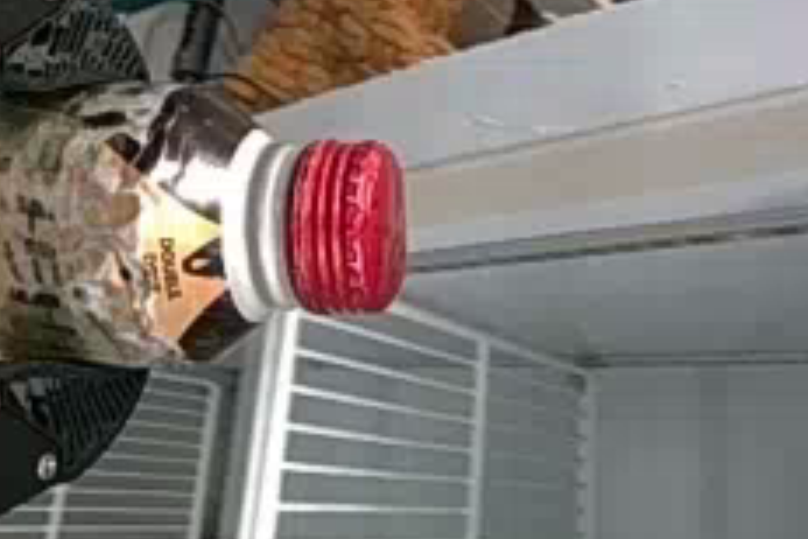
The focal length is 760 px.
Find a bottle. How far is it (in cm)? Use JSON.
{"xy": [92, 225], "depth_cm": 13.5}
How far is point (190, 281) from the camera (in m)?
0.140
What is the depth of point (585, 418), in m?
0.583
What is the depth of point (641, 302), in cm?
38.6
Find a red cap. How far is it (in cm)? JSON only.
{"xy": [348, 232], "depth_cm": 13.7}
